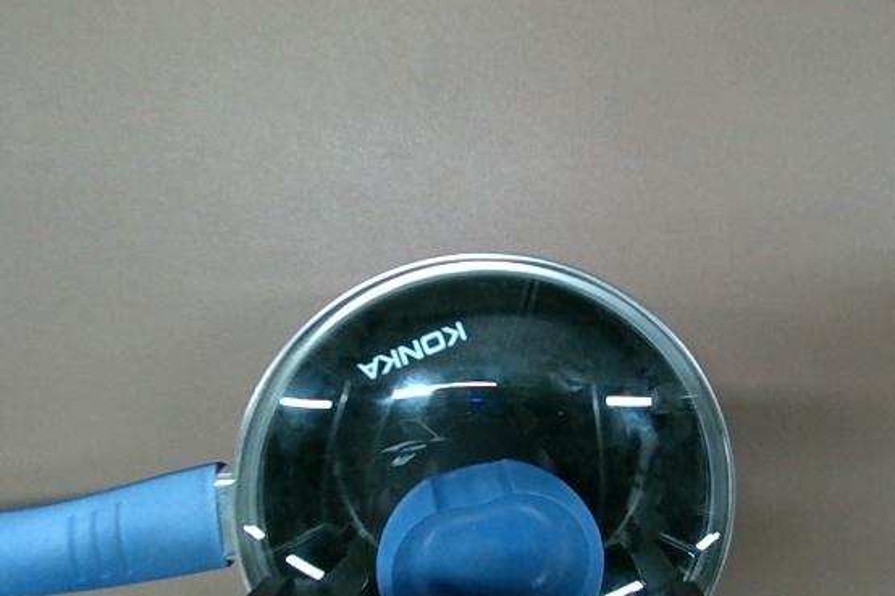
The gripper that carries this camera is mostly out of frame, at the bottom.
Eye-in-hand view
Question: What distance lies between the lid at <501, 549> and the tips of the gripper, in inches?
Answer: The fingertips are 0.5 in from the lid at <501, 549>.

